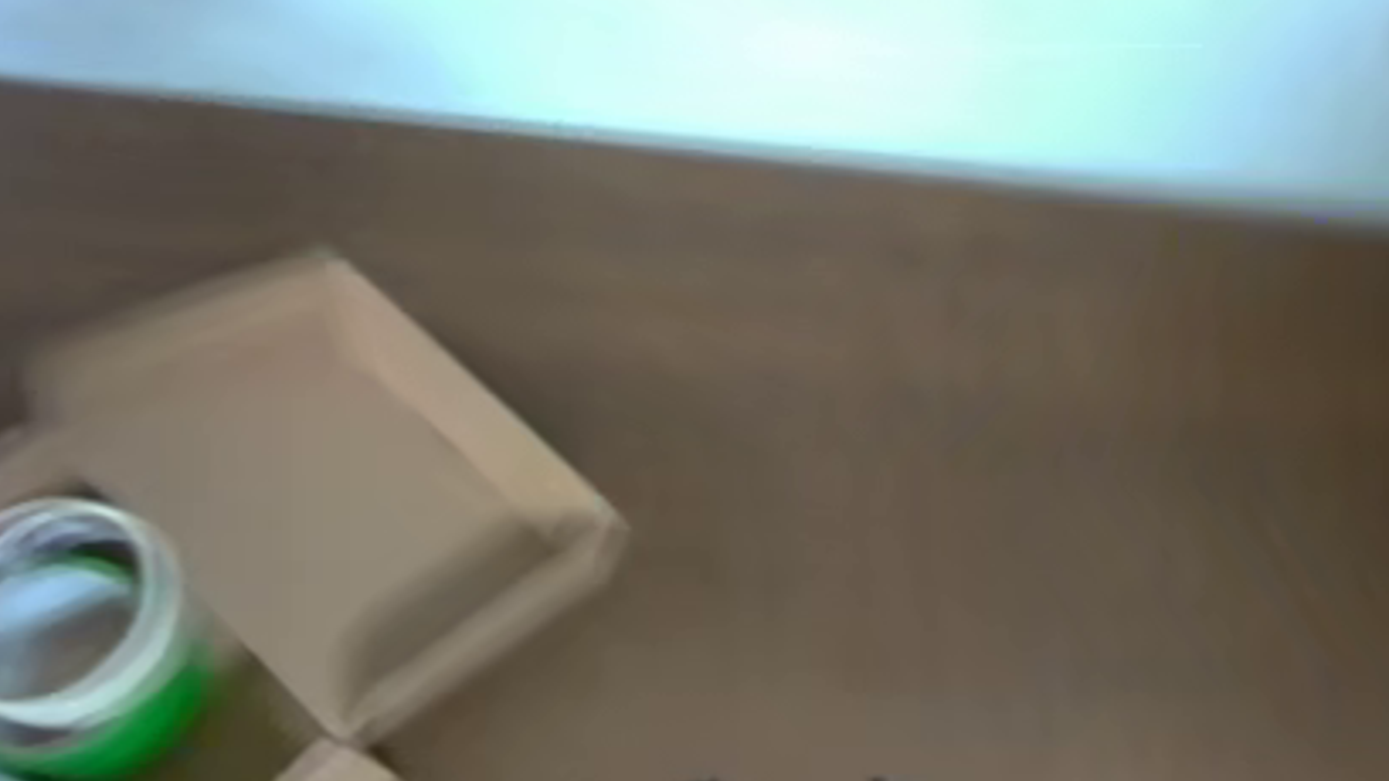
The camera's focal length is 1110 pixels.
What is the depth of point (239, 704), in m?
0.50
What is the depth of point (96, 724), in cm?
44.8
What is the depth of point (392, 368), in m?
0.56
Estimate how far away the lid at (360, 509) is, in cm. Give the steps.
Physical size: about 23.2 cm
Edge pixels: (163, 307), (495, 647)
Size in the image = sqrt((495 - 163)^2 + (647 - 307)^2) = 475 px
Depth = focal length * physical size / size in the image = 1110 * 23.2 / 475 = 54.2 cm
